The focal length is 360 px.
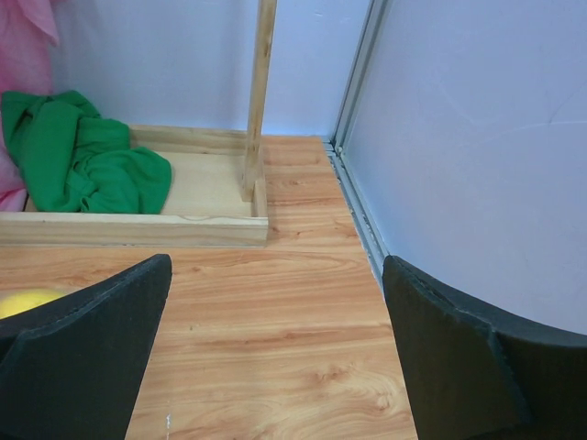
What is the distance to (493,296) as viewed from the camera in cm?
39.6

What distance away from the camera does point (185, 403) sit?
1.251 feet

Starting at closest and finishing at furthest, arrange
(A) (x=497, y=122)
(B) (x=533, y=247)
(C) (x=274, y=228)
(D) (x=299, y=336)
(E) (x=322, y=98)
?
1. (B) (x=533, y=247)
2. (A) (x=497, y=122)
3. (D) (x=299, y=336)
4. (C) (x=274, y=228)
5. (E) (x=322, y=98)

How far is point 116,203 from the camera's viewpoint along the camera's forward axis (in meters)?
0.503

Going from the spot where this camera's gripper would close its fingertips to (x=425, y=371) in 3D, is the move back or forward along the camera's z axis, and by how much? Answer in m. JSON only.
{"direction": "back", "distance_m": 0.045}

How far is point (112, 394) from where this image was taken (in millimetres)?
101

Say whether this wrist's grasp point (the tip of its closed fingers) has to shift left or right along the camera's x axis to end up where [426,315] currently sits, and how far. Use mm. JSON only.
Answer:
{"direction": "right", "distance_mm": 46}

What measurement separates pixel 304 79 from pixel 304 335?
0.493 m

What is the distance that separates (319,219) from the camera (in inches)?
23.92

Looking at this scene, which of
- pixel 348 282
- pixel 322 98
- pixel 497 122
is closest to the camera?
pixel 497 122

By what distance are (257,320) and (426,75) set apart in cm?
41.4

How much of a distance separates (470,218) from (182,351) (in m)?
0.378

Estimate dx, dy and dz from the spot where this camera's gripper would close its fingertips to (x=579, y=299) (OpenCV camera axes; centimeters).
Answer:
(25.6, 5.1, 15.7)

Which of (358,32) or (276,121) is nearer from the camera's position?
(358,32)

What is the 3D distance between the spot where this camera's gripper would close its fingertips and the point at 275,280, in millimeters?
366

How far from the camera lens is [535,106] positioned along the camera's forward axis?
1.123ft

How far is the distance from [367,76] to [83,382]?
2.308ft

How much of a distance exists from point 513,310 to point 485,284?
0.043m

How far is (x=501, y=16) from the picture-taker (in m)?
0.379

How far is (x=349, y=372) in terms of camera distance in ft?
1.421

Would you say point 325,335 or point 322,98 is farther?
point 322,98

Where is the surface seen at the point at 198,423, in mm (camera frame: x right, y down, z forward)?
(-96, 216, 370)

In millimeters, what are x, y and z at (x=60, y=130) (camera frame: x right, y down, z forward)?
(-352, -133, 538)

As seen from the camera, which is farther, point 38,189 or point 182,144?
point 182,144

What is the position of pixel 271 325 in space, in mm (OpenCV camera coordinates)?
(-26, 139, 459)

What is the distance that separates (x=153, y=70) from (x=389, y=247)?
523mm

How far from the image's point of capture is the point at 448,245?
469 millimetres
